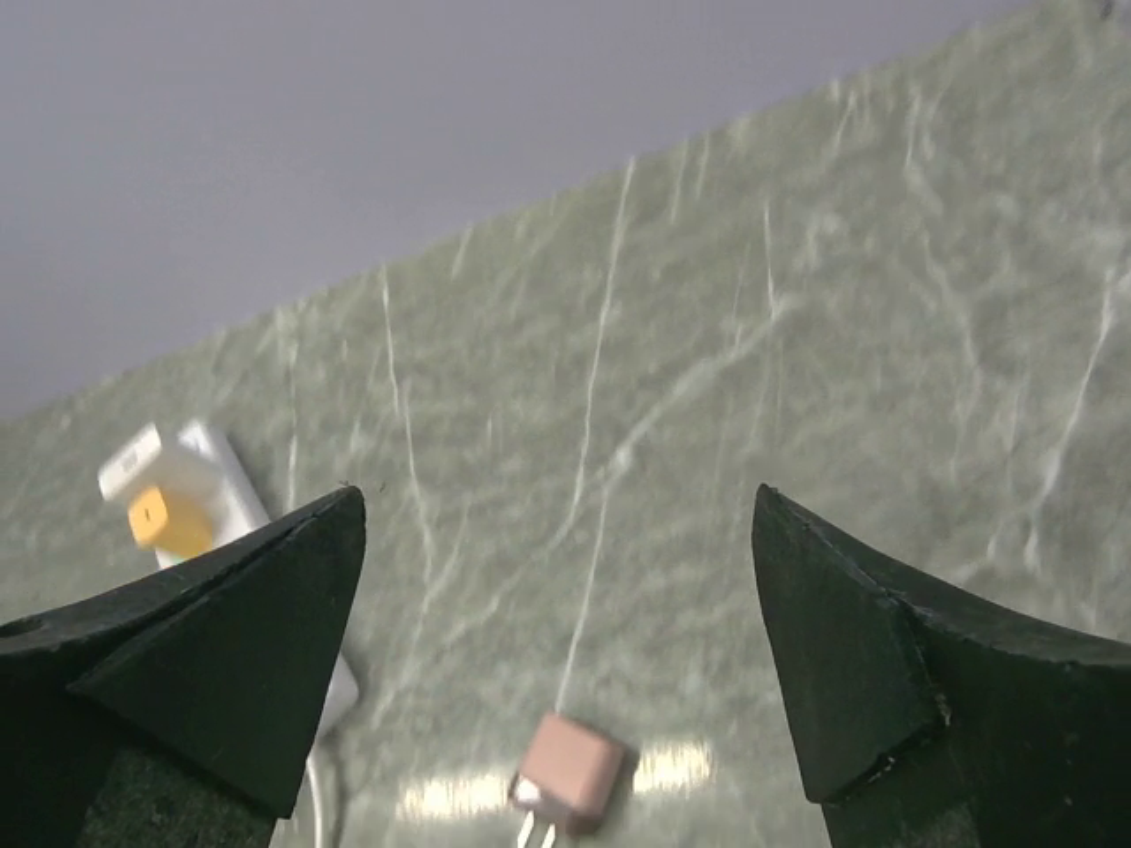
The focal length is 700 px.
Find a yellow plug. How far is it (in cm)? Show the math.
Location: (166, 522)
Edge pixels: (165, 549), (179, 494)
Size in pixels = sqrt((179 - 165)^2 + (549 - 494)^2) = 57 px
Physical size ≈ 4.1 cm
Distance = focal length * physical size / size in pixels = 700 * 4.1 / 57 = 50.4 cm
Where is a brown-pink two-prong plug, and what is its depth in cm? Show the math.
Location: (562, 785)
Edge pixels: (518, 771), (605, 811)
Size in pixels = sqrt((605 - 518)^2 + (811 - 771)^2) = 96 px
Physical size ≈ 4.5 cm
Distance = focal length * physical size / size in pixels = 700 * 4.5 / 96 = 32.8 cm
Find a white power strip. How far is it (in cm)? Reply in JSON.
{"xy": [198, 467], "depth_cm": 50.8}
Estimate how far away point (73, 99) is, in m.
0.49
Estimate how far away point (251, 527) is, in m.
0.49
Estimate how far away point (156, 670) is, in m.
0.08
